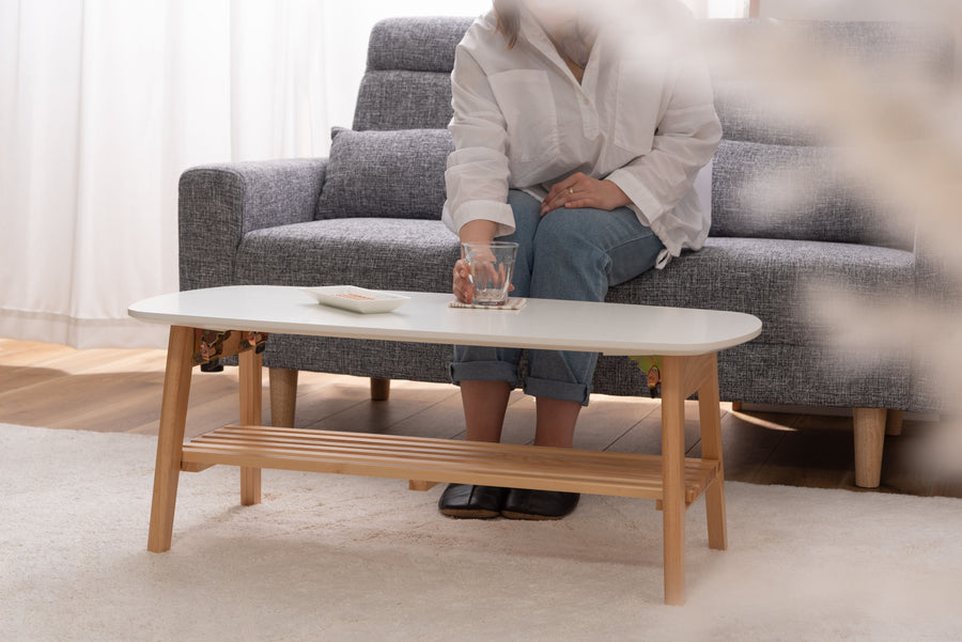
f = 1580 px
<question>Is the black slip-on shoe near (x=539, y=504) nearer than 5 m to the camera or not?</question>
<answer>Yes.</answer>
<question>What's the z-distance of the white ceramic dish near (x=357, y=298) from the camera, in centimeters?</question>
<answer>Around 281.6 cm.</answer>
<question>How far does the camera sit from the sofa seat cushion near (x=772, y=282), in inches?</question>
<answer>Around 129.9 in.</answer>
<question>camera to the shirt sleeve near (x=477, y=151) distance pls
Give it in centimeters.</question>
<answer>Around 325.5 cm.</answer>
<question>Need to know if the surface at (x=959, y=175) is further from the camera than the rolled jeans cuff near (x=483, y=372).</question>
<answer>No.</answer>
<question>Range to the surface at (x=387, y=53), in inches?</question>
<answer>Around 167.5 in.</answer>
